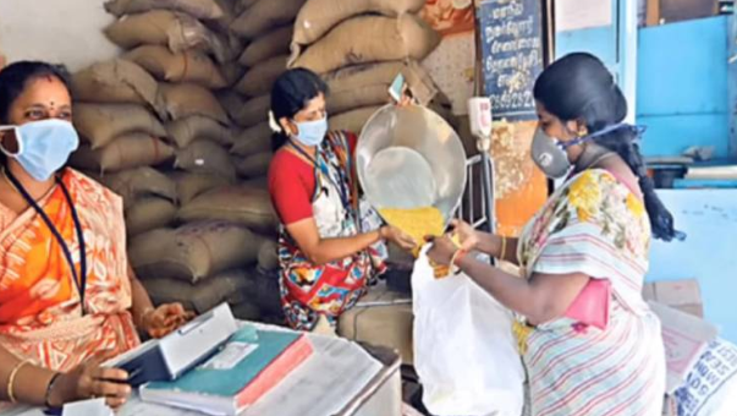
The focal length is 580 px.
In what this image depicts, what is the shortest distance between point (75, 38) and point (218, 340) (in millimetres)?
2216

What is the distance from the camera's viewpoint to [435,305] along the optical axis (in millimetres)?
1608

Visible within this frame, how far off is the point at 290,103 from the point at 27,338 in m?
1.00

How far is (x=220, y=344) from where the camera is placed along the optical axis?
0.96m

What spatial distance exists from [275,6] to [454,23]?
860 mm

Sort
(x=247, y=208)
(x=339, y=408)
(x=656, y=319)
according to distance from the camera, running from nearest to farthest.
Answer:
(x=339, y=408)
(x=656, y=319)
(x=247, y=208)

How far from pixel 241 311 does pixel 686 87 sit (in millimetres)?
2443

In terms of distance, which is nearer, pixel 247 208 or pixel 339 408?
pixel 339 408

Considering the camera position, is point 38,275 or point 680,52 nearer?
point 38,275

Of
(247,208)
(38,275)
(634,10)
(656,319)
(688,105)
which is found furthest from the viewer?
(688,105)

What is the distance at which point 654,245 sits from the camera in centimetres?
268

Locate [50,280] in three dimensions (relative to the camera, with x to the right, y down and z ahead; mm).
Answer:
(-615, 141, 1102)

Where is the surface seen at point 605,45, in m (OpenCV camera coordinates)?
(0.82, -0.56, 2.09)

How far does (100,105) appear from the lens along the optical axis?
2390mm

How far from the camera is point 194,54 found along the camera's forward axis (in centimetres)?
273

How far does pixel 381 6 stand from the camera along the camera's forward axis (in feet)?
7.25

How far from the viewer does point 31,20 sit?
8.05 feet

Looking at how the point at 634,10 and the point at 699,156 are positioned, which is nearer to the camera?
the point at 634,10

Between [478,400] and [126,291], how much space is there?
36.0 inches

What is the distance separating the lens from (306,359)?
0.96m

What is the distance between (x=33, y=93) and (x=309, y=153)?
0.84m

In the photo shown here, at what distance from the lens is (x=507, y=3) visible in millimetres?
2103

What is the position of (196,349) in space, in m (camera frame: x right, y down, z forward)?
(-0.27, 0.22, 0.91)
